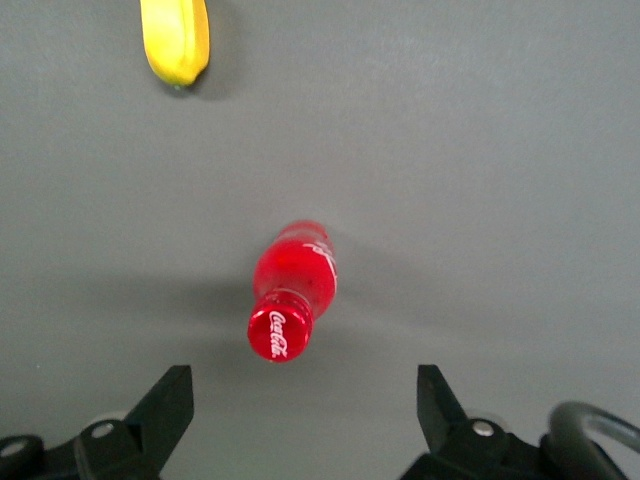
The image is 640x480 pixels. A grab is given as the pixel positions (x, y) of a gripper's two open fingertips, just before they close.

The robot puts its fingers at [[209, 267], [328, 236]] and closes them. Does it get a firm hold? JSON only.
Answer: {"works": false, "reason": "slips"}

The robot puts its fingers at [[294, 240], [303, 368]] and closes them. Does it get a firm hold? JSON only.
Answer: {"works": true}

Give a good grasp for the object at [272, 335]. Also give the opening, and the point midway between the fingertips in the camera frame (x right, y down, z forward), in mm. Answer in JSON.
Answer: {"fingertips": [[237, 285], [335, 305]], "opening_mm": 48, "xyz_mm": [-18, 27, 187]}

